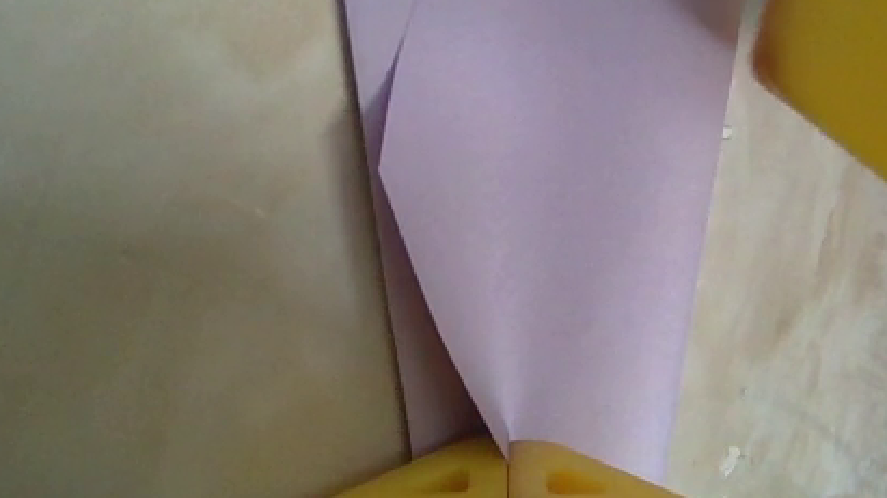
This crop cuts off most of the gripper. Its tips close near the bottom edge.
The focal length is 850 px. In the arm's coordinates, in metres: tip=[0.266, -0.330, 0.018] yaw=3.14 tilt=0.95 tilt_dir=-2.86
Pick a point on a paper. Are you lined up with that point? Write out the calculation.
Paper: at (560, 102)
Going straight down, the gripper lands at: (468, 465)
Gap right in the picture ~ 0.007 m
Gap up in the picture ~ 0.042 m
Picture right, in the arm's axes = (cos(yaw), sin(yaw)) = (cos(3.14), sin(3.14)) = (-1.000, 0.002)
Picture up, in the arm's axes = (-sin(yaw), cos(yaw)) = (-0.002, -1.000)
Move = gap right * picture right + gap up * picture up = 0.007 * (-1.000, 0.002) + 0.042 * (-0.002, -1.000) = (-0.007, -0.042) m
Goal = tip + move = (0.266, -0.330) + (-0.007, -0.042) = (0.259, -0.372) m
Length of the move = sqrt((-0.007)**2 + (-0.042)**2) = 0.043 m
Lined up (within 0.02 m)? 0.043 >= 0.02, so no
